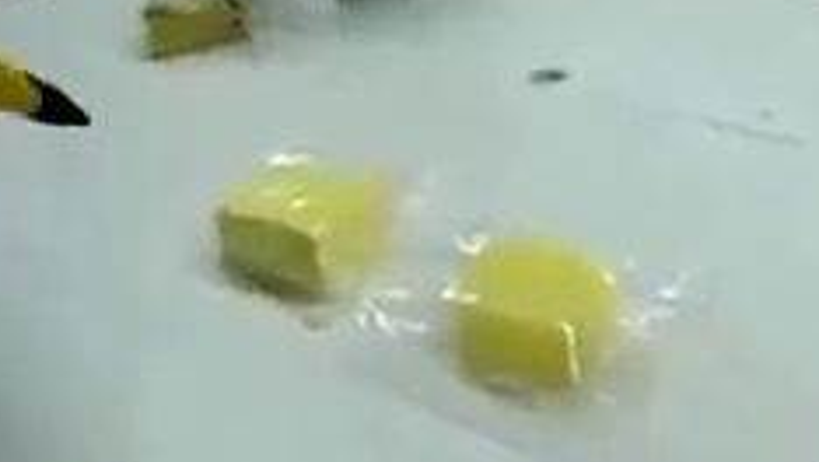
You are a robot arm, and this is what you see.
Assuming grippers parked at each side edge of the image and the closer one picks things up, will the left gripper pick up the yellow silicone block at 533,302? Answer in JSON.
Answer: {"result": "no"}
When adding a border on one side to centre the yellow silicone block at 533,302, which side gets the border, left or right? Answer in JSON.
Answer: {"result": "right"}
